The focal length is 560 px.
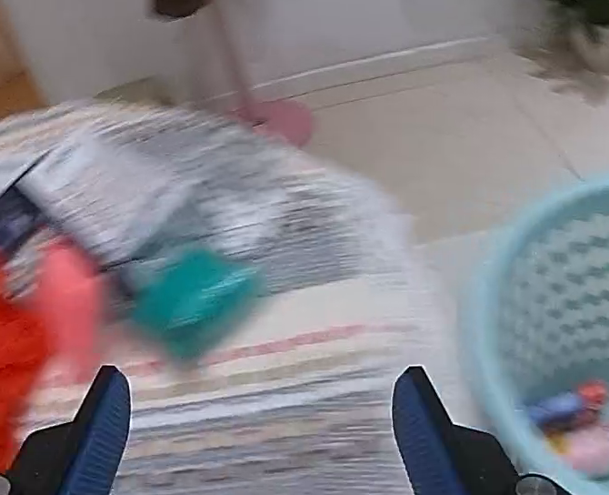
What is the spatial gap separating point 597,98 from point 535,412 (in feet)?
4.67

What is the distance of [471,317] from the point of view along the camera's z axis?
319 millimetres

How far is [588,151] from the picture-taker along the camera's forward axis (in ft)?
4.51

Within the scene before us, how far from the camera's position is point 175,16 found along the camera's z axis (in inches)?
53.55

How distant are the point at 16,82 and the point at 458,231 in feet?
8.78

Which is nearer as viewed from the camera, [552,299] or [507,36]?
[552,299]

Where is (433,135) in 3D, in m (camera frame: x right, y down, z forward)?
(0.373, -0.322, 1.566)

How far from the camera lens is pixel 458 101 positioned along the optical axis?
1.66m

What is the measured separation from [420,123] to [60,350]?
4.956 ft

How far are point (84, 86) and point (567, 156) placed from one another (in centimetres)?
155.1

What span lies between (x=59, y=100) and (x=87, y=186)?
68.65 inches

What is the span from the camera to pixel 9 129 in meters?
0.45

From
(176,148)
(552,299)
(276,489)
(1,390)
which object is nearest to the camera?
(276,489)

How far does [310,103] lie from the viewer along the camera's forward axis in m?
1.82

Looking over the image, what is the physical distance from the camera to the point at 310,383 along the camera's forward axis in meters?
0.23

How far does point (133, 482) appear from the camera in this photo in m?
0.21

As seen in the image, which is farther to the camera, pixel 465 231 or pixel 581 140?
pixel 581 140

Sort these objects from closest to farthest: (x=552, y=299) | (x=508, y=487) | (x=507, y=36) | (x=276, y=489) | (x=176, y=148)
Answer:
(x=508, y=487), (x=276, y=489), (x=176, y=148), (x=552, y=299), (x=507, y=36)

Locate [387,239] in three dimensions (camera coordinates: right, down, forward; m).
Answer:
(0.041, -0.004, 0.277)

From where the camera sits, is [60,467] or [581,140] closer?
[60,467]

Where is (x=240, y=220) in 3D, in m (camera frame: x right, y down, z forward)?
(-0.033, -0.014, 0.291)

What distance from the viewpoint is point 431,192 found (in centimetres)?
139.3

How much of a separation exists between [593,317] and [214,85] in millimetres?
1623
